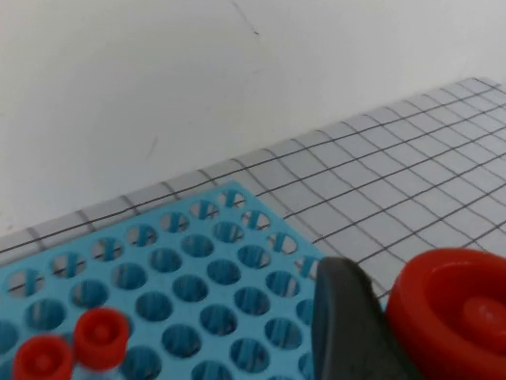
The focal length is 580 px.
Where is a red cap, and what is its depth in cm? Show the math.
Pixel: (102, 329)
Opposite edges: (73, 339), (127, 339)
Size in the image = 127 - 73 = 54 px
True size: about 3.0 cm
Distance = focal length * true size / size in the image = 580 * 3.0 / 54 = 32.2 cm
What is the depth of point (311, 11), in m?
0.592
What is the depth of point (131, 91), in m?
0.505
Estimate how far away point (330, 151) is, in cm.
68.3
